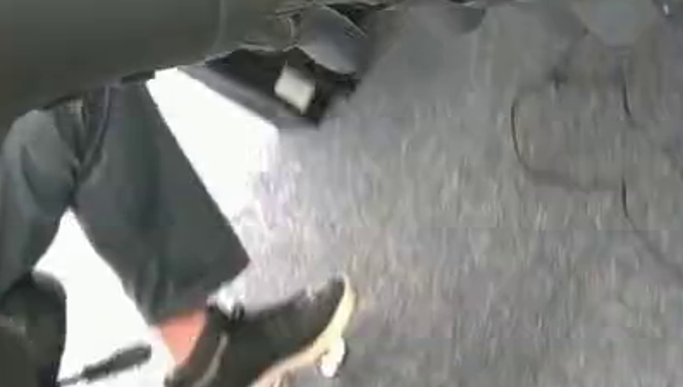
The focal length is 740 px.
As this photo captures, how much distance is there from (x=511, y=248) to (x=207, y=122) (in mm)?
1144

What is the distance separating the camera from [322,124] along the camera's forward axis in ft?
4.751

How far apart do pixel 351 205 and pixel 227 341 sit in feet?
1.200

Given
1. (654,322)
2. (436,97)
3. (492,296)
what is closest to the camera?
(654,322)

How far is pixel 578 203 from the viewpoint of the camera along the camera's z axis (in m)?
0.846

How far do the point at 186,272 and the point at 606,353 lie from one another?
518 mm

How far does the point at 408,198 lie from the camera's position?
1.124 meters

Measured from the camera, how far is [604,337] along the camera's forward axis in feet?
2.405

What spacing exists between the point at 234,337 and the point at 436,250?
0.953 ft

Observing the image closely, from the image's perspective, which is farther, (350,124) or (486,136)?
(350,124)

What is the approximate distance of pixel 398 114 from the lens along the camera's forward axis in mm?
1238

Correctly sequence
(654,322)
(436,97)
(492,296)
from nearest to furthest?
(654,322)
(492,296)
(436,97)

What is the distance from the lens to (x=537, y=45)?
1.027 meters

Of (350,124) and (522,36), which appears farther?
(350,124)

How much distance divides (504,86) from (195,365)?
0.564 m

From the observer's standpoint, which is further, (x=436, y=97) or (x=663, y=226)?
(x=436, y=97)

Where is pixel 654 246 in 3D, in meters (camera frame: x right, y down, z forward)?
(0.329, 0.054, 0.734)

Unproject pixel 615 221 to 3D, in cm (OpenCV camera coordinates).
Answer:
(30.6, 2.9, 79.2)

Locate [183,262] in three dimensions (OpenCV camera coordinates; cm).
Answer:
(-18.9, 8.6, 94.9)

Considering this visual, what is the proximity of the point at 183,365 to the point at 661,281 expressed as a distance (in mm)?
597

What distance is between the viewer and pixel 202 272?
96.0 centimetres

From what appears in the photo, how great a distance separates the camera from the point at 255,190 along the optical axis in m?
1.570

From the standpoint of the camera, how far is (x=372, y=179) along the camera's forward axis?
1223mm
